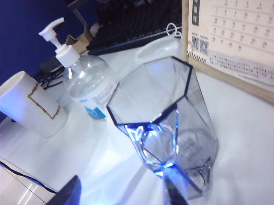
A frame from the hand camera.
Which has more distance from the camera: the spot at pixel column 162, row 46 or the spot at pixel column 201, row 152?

Probably the spot at pixel column 162, row 46.

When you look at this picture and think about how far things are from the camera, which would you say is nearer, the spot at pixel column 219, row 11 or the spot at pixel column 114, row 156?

That's the spot at pixel column 219, row 11.

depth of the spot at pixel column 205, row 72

Close to 286 millimetres.

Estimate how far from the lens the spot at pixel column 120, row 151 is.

Around 271 millimetres.

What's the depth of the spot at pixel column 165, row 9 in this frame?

About 430 millimetres from the camera.

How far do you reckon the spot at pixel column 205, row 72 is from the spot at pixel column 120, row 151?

It comes to 168 millimetres.

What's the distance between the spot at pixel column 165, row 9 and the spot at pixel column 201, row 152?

That's roughly 356 millimetres.

